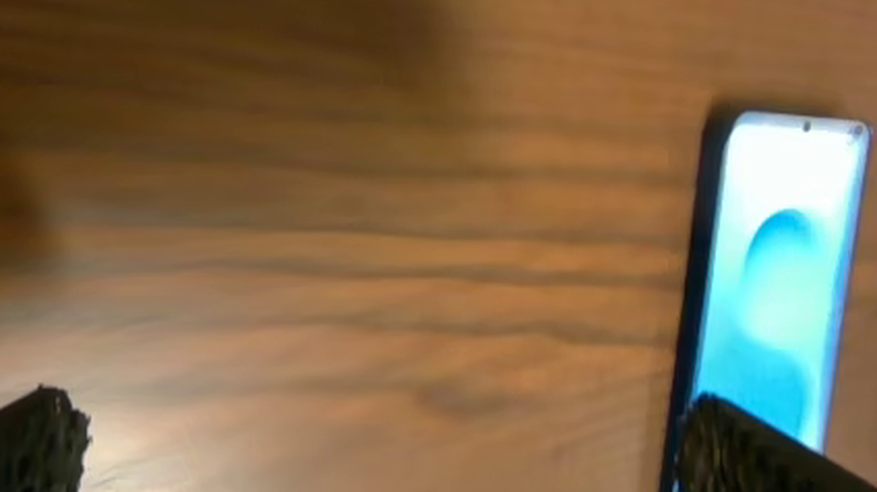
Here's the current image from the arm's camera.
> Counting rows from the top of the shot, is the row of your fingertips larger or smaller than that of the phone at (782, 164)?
The row number is larger for the fingertips.
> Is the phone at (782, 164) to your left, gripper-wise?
No.
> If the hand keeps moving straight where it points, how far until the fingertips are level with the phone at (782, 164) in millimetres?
Looks like 118 mm.
